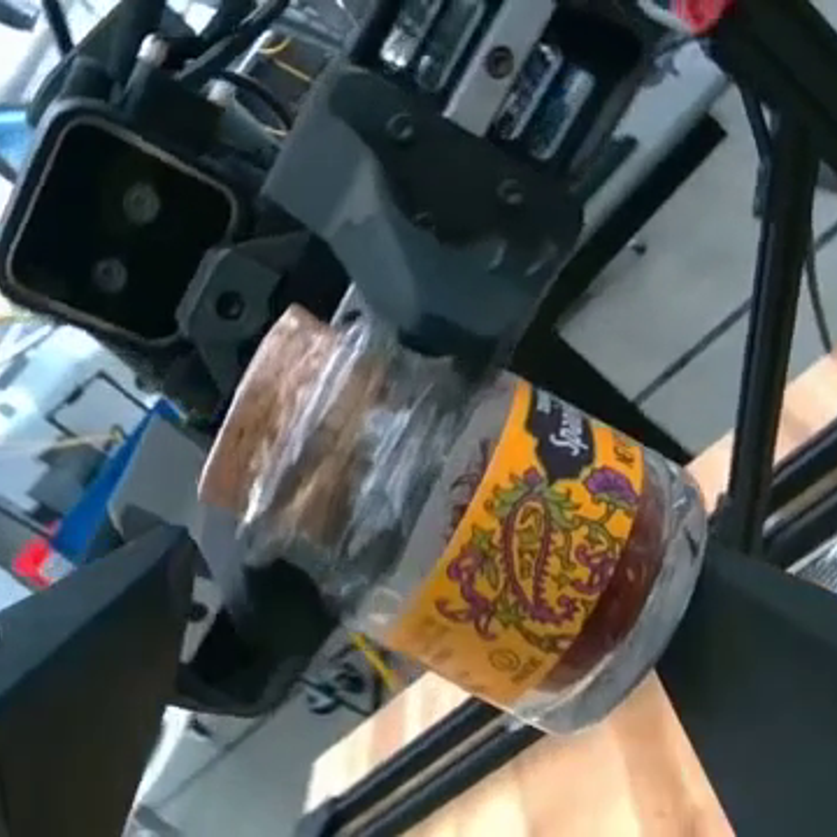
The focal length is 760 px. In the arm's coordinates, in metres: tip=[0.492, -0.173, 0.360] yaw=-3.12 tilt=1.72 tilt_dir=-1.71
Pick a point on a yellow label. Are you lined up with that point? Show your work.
Yellow label: pixel (521, 570)
Going straight down, the gripper lands at: (421, 556)
Gap right in the image ≈ 0.011 m
Gap up in the image ≈ -0.021 m
Image right, in the arm's axes = (cos(yaw), sin(yaw)) = (cos(-3.12), sin(-3.12)) = (-1.000, -0.022)
Image up, in the arm's axes = (-sin(yaw), cos(yaw)) = (0.022, -1.000)
Move = gap right · image right + gap up · image up = 0.011 · (-1.000, -0.022) + (-0.021) · (0.022, -1.000) = (-0.011, 0.021) m
Goal = tip + move = (0.492, -0.173) + (-0.011, 0.021) = (0.481, -0.152) m
Length of the move = √((-0.011)² + 0.021²) = 0.024 m
Lined up (within 0.02 m)? 0.024 ≥ 0.02, so no
